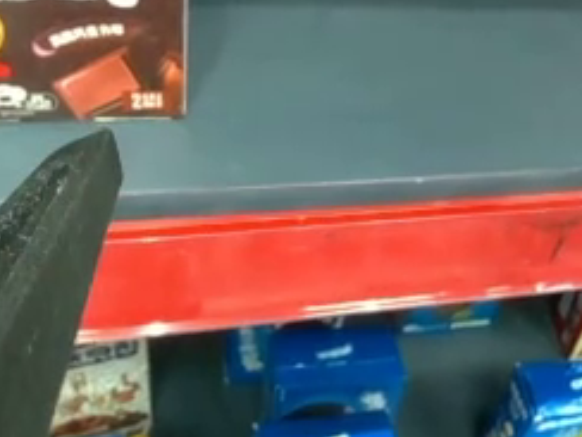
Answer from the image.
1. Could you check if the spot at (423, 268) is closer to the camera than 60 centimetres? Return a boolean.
true
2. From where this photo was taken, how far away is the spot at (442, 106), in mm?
331 millimetres
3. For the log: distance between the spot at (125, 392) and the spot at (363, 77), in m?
0.339 metres
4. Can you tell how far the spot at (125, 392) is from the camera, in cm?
58.2 centimetres
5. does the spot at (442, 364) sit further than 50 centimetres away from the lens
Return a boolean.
true
